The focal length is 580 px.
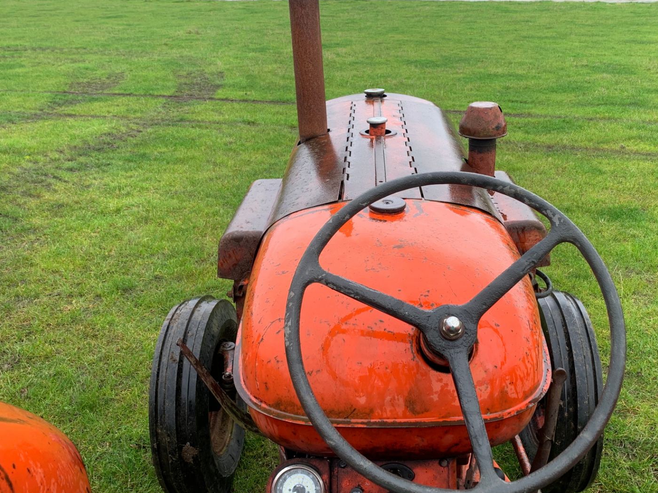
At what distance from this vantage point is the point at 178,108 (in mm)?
8226

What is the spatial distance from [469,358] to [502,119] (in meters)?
1.39

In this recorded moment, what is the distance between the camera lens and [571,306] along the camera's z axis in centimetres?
220

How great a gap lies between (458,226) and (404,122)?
1.18 meters

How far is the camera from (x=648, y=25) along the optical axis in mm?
14166

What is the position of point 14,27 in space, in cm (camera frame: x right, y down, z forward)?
(-822, -577, 1590)

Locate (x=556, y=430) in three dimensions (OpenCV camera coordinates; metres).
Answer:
(0.82, 0.66, 2.05)

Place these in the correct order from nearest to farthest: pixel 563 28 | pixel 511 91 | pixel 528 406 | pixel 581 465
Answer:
pixel 528 406 < pixel 581 465 < pixel 511 91 < pixel 563 28

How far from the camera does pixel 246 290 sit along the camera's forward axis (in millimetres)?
1913

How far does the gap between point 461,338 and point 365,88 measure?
7.88 m

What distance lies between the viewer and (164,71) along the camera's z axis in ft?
34.4

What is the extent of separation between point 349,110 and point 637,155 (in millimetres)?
4102

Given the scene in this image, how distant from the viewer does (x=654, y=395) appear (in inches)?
108

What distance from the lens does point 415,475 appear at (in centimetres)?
147

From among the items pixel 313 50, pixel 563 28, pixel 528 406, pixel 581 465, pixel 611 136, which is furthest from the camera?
pixel 563 28

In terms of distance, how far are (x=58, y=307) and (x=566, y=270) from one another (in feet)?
10.7

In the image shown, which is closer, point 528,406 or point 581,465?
point 528,406

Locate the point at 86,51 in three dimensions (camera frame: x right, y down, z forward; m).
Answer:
(-5.03, -4.09, 12.51)

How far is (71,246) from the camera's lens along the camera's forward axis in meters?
4.46

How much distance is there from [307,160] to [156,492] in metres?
1.50

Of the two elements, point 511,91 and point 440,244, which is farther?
point 511,91

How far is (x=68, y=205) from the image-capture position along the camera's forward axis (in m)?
5.17

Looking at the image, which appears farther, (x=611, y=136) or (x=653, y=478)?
(x=611, y=136)
